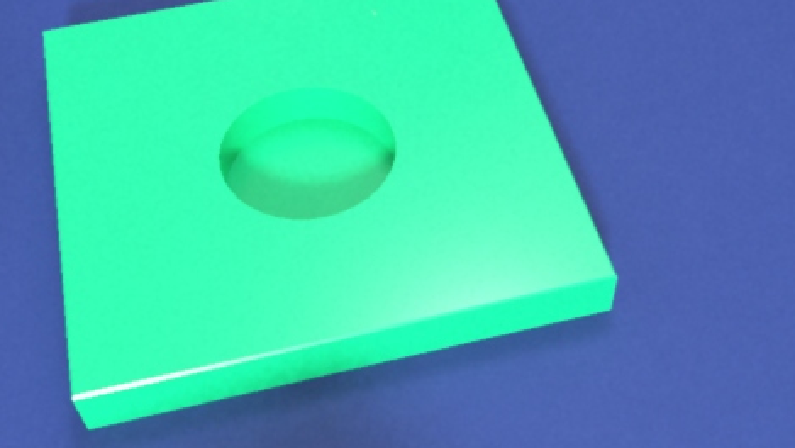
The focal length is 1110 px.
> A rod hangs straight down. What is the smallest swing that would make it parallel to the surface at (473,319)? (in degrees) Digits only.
0
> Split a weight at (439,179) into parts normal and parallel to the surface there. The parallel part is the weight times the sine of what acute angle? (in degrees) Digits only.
0
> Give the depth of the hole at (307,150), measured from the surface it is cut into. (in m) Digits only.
0.011
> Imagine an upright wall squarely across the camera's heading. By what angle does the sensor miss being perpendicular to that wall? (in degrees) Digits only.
38
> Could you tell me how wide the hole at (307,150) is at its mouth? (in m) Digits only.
0.042
